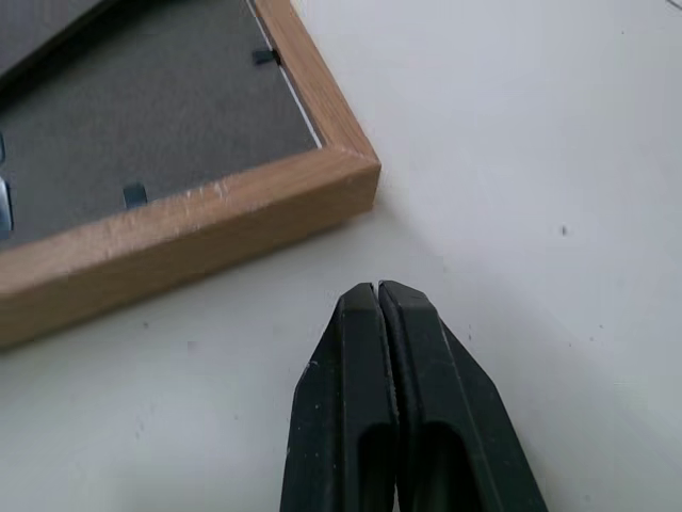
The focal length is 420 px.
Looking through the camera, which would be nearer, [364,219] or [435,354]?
[435,354]

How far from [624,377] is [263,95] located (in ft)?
0.38

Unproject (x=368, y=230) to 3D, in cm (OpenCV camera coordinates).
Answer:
(0.8, -0.6, 10.6)

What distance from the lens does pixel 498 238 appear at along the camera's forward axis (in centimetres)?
11.0

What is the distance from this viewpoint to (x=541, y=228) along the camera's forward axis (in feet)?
0.36

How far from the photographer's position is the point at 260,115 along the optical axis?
11.5 centimetres

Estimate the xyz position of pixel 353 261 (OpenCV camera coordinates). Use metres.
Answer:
(0.004, 0.001, 0.103)

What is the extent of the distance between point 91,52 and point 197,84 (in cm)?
4.1

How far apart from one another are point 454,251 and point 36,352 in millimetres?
104

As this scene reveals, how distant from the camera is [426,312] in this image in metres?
0.07

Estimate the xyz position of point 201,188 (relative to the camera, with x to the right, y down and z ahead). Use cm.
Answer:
(-3.1, -1.6, 9.7)

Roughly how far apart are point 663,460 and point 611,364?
0.02 metres

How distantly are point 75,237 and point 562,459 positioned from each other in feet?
0.38

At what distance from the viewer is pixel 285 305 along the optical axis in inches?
4.02

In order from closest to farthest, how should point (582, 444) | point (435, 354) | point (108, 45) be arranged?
1. point (435, 354)
2. point (582, 444)
3. point (108, 45)

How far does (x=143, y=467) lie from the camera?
0.286ft

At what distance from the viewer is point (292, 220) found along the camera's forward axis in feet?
0.34

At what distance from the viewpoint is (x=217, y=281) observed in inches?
4.15

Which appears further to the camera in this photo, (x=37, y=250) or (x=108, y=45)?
(x=108, y=45)

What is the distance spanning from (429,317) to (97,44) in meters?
0.14

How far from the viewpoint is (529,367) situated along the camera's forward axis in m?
0.10

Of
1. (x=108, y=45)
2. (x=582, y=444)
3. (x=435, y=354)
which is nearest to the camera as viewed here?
(x=435, y=354)

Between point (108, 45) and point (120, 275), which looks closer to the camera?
point (120, 275)
